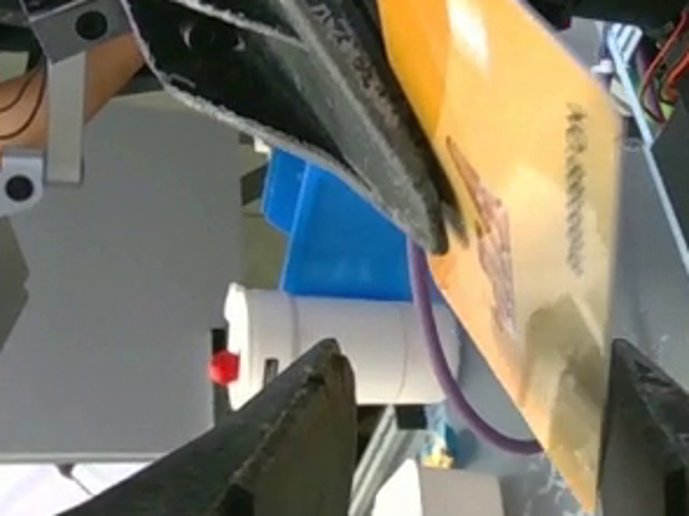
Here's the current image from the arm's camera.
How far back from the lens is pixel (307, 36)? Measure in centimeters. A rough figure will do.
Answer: 14
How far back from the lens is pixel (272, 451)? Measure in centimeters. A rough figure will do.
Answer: 10
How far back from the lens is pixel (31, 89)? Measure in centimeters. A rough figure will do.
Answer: 87
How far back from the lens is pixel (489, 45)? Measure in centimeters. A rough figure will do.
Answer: 11
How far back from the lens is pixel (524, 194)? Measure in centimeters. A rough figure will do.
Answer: 11
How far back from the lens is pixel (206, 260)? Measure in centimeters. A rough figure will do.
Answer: 246
